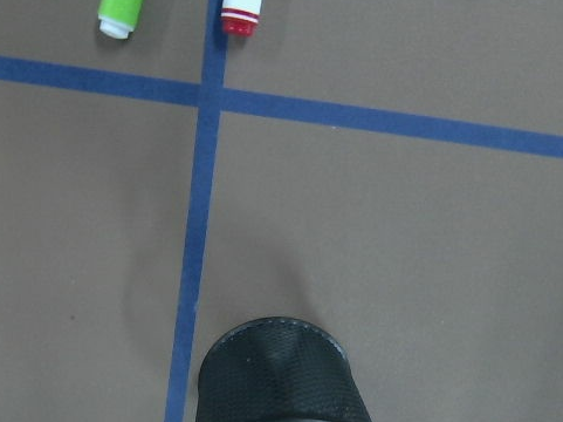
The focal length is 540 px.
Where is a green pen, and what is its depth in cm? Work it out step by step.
Position in the image: (118, 14)
Edges: (101, 4), (138, 13)
Apparent size = √((138 - 101)² + (13 - 4)²) = 38 px
Actual size ≈ 1.5 cm
Depth = focal length · actual size / apparent size = 540 · 1.5 / 38 = 21.3 cm
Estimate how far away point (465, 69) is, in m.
0.243
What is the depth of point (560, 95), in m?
0.248
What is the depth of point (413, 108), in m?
0.248
